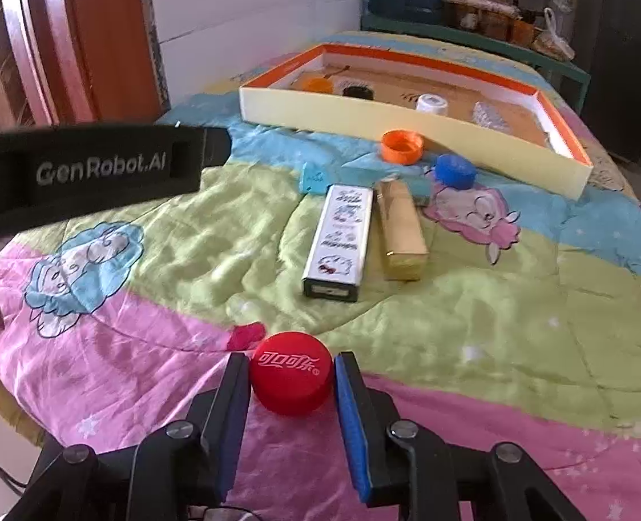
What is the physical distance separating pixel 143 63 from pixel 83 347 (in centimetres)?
28.4

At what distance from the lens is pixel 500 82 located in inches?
14.60

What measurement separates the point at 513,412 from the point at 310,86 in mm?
326

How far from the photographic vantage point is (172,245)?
181 millimetres

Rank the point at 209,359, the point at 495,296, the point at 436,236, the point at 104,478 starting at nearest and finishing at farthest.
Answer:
the point at 104,478
the point at 209,359
the point at 495,296
the point at 436,236

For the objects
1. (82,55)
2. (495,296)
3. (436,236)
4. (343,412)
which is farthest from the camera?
(82,55)

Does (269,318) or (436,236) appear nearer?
(269,318)

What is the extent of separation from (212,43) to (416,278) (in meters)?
0.380

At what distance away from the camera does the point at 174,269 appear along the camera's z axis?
168 mm

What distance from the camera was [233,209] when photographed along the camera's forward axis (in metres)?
0.203

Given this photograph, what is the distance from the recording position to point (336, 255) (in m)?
0.163

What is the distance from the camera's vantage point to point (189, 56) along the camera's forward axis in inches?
12.97

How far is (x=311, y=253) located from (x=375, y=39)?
71.3cm

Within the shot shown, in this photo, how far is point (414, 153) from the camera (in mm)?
235

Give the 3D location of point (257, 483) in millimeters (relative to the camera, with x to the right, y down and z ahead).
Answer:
(-20, 75, 99)

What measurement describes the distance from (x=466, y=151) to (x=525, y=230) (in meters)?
0.081

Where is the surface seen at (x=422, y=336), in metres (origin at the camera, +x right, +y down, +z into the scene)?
(0.044, 0.032, 0.144)

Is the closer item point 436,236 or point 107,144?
point 107,144

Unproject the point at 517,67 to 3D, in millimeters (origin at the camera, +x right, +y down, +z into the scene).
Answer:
(462, -444, 622)

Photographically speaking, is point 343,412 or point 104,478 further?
point 343,412

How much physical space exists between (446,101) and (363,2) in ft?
3.155

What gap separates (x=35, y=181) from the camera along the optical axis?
0.151ft

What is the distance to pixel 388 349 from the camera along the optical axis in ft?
0.459
